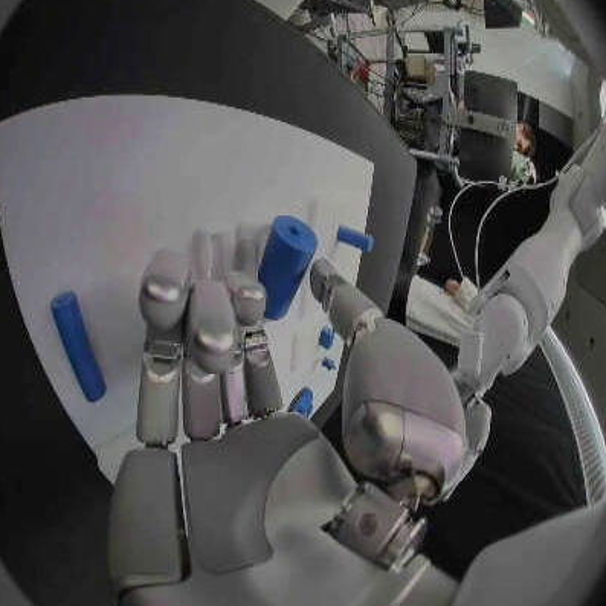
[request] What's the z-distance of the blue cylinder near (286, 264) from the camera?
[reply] About 13.2 cm.
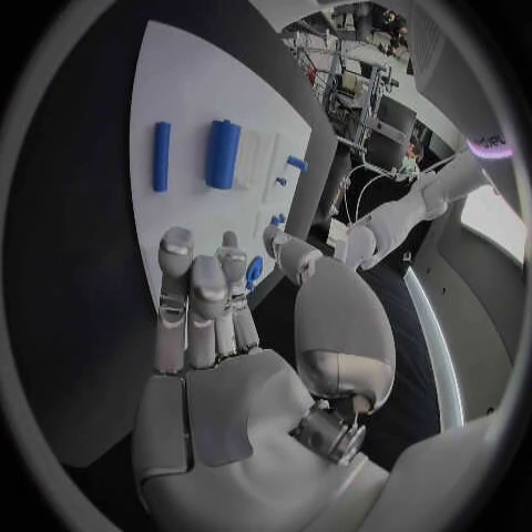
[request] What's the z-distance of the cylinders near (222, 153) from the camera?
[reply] About 12.8 cm.
